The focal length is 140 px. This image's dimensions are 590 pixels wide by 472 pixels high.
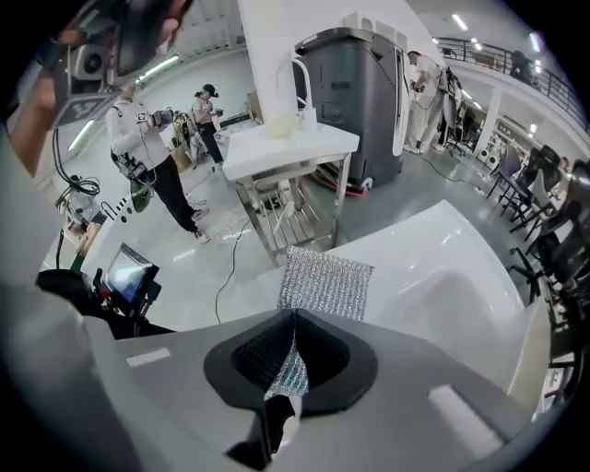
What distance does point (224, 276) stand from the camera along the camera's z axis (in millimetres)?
999

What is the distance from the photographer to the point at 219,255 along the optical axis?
1103mm

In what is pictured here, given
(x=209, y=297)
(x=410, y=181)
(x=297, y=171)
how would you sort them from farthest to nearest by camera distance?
(x=410, y=181), (x=209, y=297), (x=297, y=171)

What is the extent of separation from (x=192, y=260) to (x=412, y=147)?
9.957 ft

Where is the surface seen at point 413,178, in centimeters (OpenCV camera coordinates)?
(119.7, -61.2, 109.0)

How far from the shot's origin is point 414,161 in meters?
1.306

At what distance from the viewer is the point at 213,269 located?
1036 mm

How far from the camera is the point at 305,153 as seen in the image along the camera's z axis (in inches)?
16.14

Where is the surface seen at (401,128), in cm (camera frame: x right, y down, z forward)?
(73.2, -76.0, 66.4)

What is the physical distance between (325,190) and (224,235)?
3.233 feet

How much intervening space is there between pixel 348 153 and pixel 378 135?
0.481 m

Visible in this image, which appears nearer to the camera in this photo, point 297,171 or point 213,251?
point 297,171

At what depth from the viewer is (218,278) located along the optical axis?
3.249 ft

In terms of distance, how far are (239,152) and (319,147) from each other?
287 mm

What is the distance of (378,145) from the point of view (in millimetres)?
709

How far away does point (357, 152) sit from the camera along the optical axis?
73.1 cm

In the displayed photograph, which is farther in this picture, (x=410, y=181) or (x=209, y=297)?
(x=410, y=181)

